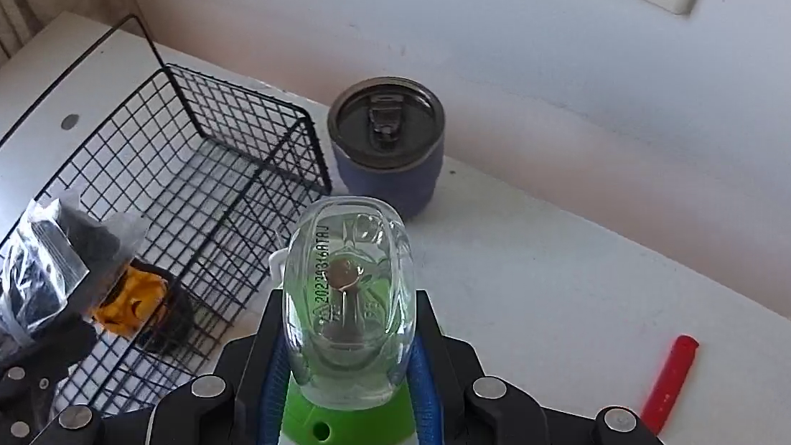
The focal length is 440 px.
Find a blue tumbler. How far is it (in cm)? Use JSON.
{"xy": [386, 125], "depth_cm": 27.5}
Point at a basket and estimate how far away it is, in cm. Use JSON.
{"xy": [222, 164], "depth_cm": 38.1}
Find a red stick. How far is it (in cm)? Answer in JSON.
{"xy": [670, 381], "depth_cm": 21.7}
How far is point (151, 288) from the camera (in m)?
0.253
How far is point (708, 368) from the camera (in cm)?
22.0
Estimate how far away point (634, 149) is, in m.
0.343
